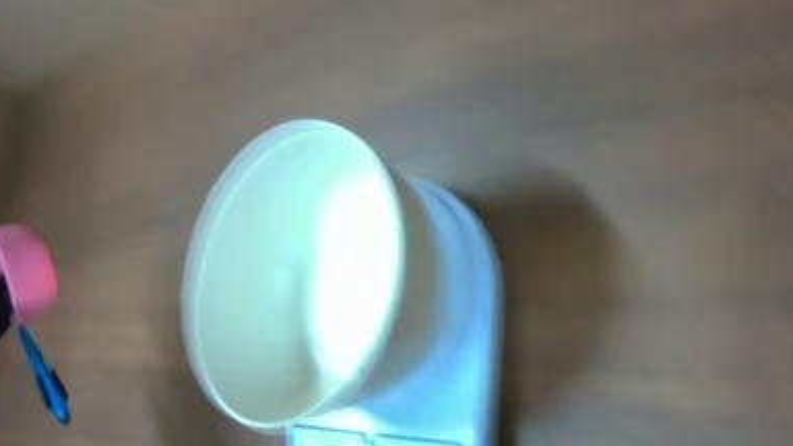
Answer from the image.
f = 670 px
- longest dimension the pink scoop
- 0.070 m
